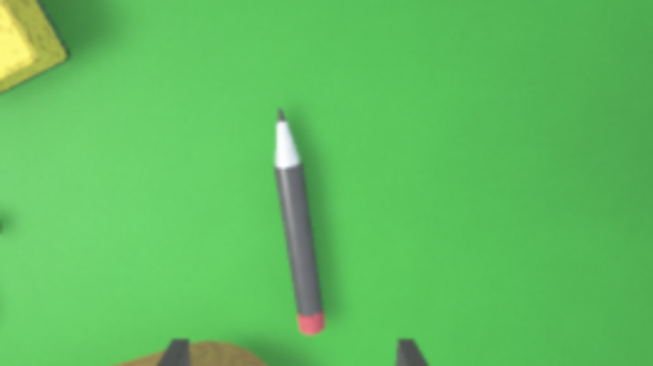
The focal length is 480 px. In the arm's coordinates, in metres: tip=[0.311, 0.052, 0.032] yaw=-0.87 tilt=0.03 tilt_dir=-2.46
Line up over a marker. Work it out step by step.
Marker: pixel (297, 230)
Where the gripper would land: (293, 225)
Offset right in the image ≈ 0.002 m
Offset up in the image ≈ -0.003 m
Image right, in the arm's axes = (cos(yaw), sin(yaw)) = (cos(-0.87), sin(-0.87)) = (0.645, -0.764)
Image up, in the arm's axes = (-sin(yaw), cos(yaw)) = (0.764, 0.645)
Move = offset right · image right + offset up · image up = 0.002 · (0.645, -0.764) + (-0.003) · (0.764, 0.645) = (-0.001, -0.003) m
Goal = tip + move = (0.311, 0.052) + (-0.001, -0.003) = (0.310, 0.049) m
Length of the move = √((-0.001)² + (-0.003)²) = 0.003 m
Lined up before moving (within 0.02 m)? 0.003 < 0.02, so yes
